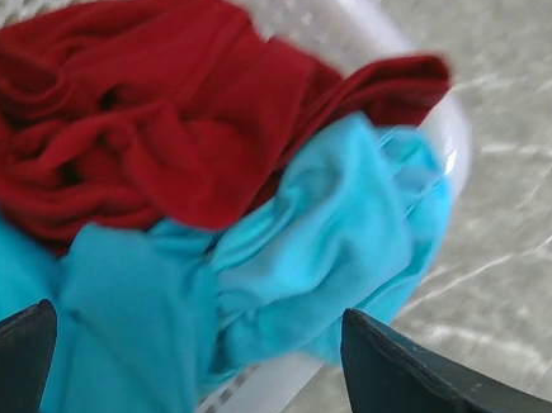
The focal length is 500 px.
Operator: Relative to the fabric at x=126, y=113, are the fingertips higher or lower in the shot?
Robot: lower
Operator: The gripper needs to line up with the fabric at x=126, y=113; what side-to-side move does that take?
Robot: 30 mm to the left
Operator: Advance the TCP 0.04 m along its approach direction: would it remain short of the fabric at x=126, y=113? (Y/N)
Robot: Y
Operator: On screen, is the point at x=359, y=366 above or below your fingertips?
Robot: below
